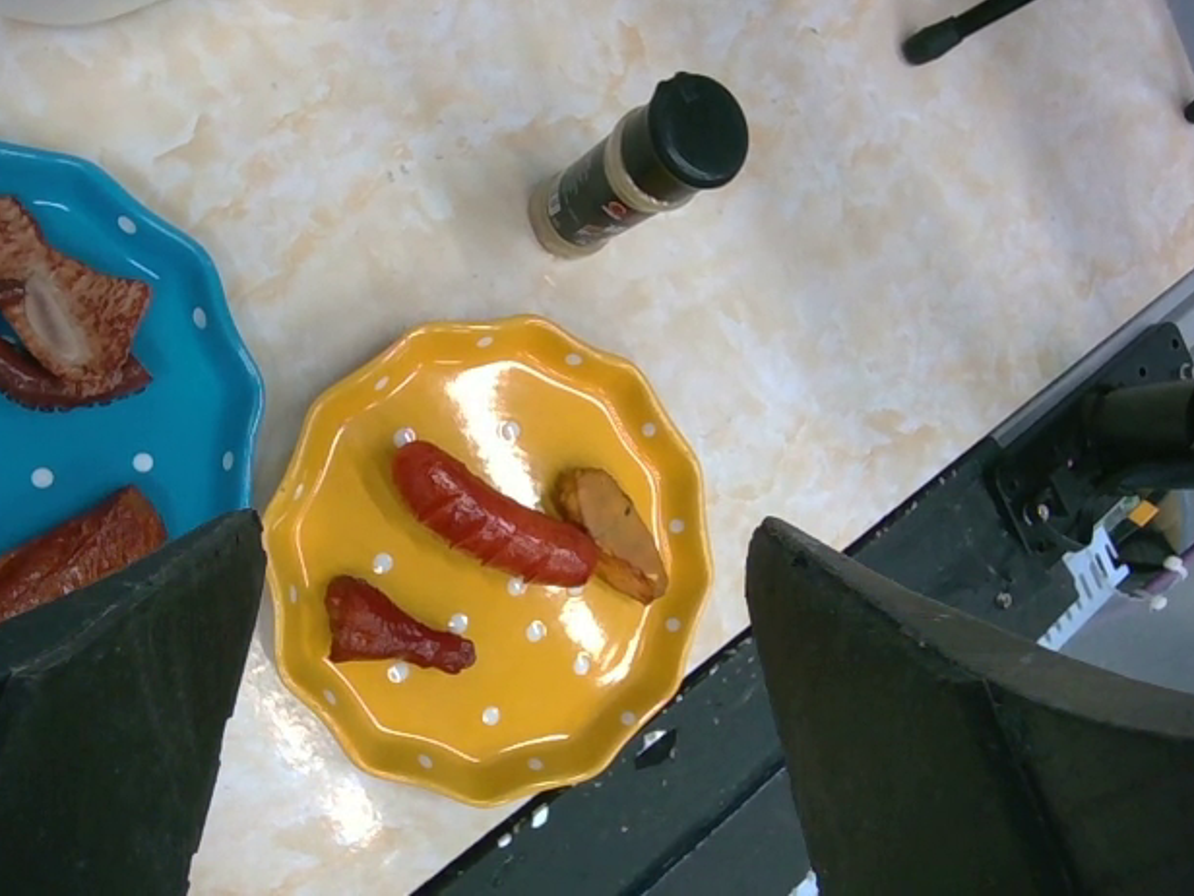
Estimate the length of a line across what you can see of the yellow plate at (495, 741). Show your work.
True size ≈ 19.3 cm
Edges: (466, 323), (512, 800)
Size in pixels = √((512 - 466)² + (800 - 323)²) = 479 px
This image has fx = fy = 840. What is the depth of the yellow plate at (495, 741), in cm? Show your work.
Distance = focal length × true size / size in pixels = 840 × 19.3 / 479 = 33.8 cm
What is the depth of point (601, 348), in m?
0.389
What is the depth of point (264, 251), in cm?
33.5
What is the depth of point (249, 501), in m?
0.303
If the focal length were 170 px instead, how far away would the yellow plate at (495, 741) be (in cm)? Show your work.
Distance = focal length × true size / size in pixels = 170 × 19.3 / 479 = 6.8 cm
